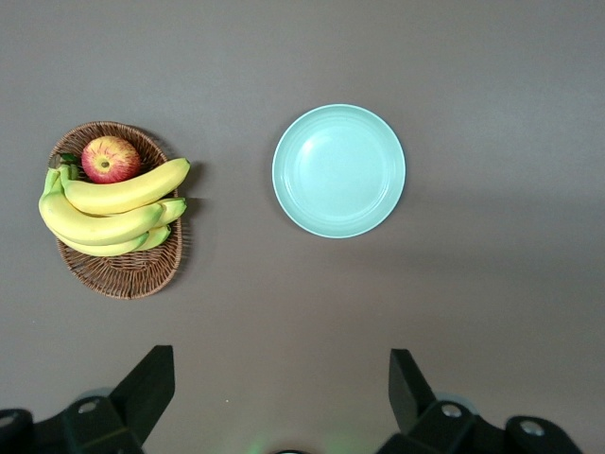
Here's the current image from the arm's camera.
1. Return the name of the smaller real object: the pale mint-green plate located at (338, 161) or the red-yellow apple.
the red-yellow apple
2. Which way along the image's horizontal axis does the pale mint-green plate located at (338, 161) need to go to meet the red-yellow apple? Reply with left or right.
left
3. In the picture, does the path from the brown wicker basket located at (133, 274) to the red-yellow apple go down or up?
up
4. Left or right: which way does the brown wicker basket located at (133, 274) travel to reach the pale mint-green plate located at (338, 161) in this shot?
right
